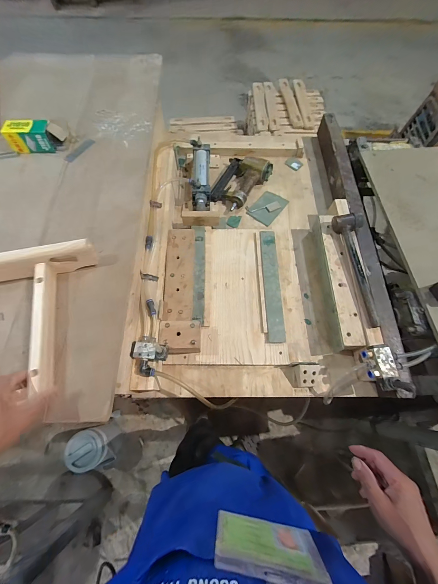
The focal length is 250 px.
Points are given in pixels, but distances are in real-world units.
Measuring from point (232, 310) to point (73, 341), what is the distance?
39.5 cm

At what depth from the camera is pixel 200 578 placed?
206 millimetres

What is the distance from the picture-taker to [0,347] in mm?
519

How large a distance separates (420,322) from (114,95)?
115.7 centimetres

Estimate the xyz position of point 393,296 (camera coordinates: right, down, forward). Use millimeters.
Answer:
(468, 12, 662)

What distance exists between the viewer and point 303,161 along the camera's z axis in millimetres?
962

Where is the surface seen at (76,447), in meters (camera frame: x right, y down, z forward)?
(-0.597, 0.652, 1.037)

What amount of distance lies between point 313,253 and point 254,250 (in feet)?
0.619

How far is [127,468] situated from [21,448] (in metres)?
0.539

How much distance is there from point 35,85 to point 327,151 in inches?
40.74

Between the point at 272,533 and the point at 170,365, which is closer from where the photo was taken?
the point at 272,533

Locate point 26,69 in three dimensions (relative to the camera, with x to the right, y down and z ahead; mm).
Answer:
(-680, -785, 875)

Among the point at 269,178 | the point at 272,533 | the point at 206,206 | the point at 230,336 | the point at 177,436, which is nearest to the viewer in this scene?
the point at 272,533

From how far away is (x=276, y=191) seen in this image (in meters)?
0.895

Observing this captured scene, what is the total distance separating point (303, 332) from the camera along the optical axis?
70.3 centimetres

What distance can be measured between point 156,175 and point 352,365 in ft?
2.675

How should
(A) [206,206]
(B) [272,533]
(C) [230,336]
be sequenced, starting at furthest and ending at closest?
(A) [206,206] → (C) [230,336] → (B) [272,533]

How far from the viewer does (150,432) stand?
130.9cm

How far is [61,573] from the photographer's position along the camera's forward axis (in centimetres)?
105.3

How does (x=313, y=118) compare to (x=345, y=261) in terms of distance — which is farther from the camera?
(x=313, y=118)

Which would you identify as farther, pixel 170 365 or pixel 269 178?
pixel 269 178

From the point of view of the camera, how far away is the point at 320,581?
0.210 m

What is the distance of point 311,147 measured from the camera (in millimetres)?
969
